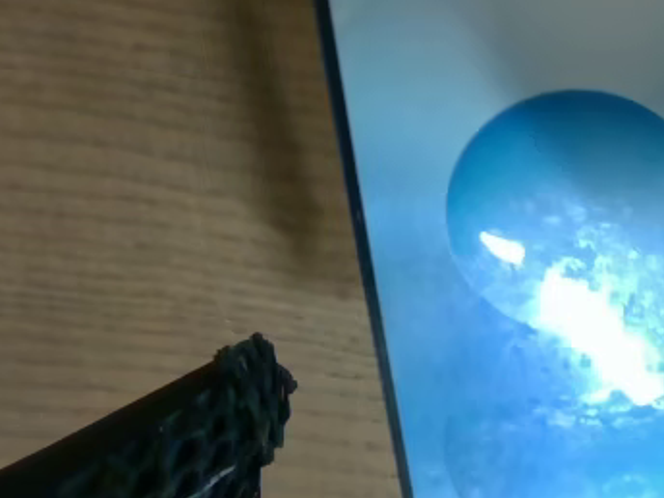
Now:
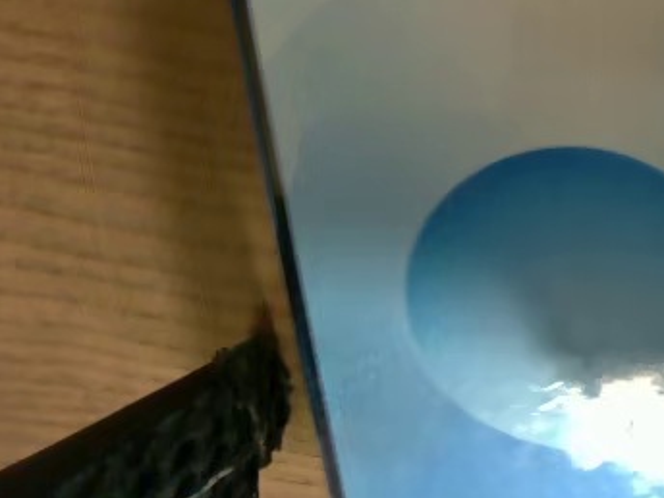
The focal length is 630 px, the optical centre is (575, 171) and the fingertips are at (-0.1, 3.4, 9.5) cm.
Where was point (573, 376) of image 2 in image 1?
[578, 273]
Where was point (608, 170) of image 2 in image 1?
[606, 107]
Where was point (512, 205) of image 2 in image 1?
[529, 135]
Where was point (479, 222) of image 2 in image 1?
[504, 151]
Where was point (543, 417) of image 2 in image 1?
[554, 306]
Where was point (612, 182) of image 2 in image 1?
[609, 116]
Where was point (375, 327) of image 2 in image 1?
[421, 237]
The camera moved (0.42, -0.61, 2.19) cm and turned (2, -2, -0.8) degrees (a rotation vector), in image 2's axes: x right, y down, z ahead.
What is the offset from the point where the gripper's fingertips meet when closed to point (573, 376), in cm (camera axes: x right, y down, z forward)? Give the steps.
Match in image 1: (578, 273)
Lens distortion: small
Without the rotation = (578, 273) rotated by (-2, 2, 0.8) degrees = (599, 296)
Disparity in y = 296 - 376 = -80 px
Pixels from centre = 296 - 171 = 125 px
Depth = (focal length * move down - pixels from centre * move ahead) / disparity = (630 * (-0.61) - 125 * 2.19) / (-80) = (-384.3 - 273.75) / (-80) = -658.05 / (-80) = 8.2 cm
Right of the camera = (x - centre x) * depth / focal length = (573 - 575) * 8.2 / 630 = 0.0 cm
Down from the camera = (y - centre y) * depth / focal length = (376 - 171) * 8.2 / 630 = 2.7 cm
From the fingertips = (right, down, depth) - fingertips = (0.0, 2.7, 8.2) - (-0.1, 3.4, 9.5) = (0.1, -0.7, -1.3) cm
If I closed now, would that point be between the fingertips? maybe
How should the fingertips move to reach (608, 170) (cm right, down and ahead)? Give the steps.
Match in image 1: (606, 107)
Lens distortion: small
Without the rotation = (606, 107) rotated by (-2, 2, 0.8) degrees = (629, 130)
Disparity in y = 130 - 170 = -40 px
Pixels from centre = 130 - 171 = -41 px
Depth = (focal length * move down - pixels from centre * move ahead) / disparity = (630 * (-0.61) - (-41) * 2.19) / (-40) = (-384.3 - (-89.79)) / (-40) = -294.51 / (-40) = 7.4 cm
Right of the camera = (x - centre x) * depth / focal length = (608 - 575) * 7.4 / 630 = 0.4 cm
Down from the camera = (y - centre y) * depth / focal length = (170 - 171) * 7.4 / 630 = 0.0 cm
From the fingertips = (right, down, depth) - fingertips = (0.4, 0.0, 7.4) - (-0.1, 3.4, 9.5) = (0.5, -3.4, -2.1) cm
If I closed now, would that point be between the fingertips? no
